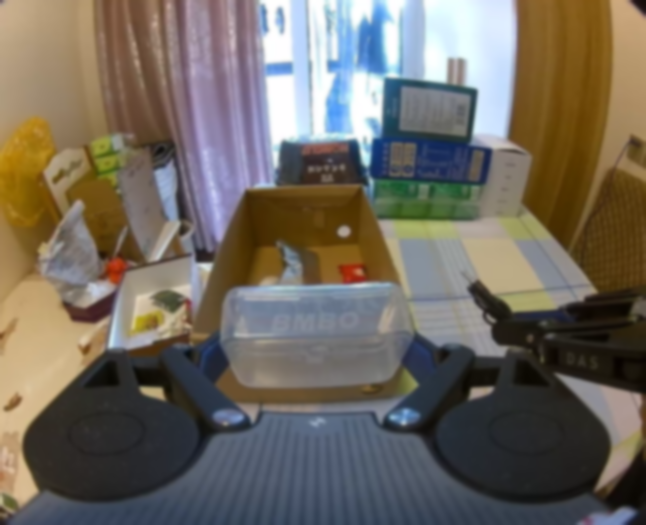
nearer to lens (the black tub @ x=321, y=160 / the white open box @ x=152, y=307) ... the black tub
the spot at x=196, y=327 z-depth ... 11 inches
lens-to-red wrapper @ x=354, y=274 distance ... 19 inches
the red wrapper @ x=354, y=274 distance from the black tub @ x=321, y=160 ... 10 inches
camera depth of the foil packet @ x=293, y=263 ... 18 inches
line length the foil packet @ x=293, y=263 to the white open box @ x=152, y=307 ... 24 inches
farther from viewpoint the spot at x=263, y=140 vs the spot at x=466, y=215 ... the spot at x=263, y=140
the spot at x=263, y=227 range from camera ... 22 inches
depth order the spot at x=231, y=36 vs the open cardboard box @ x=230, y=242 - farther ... the spot at x=231, y=36
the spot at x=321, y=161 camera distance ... 24 inches
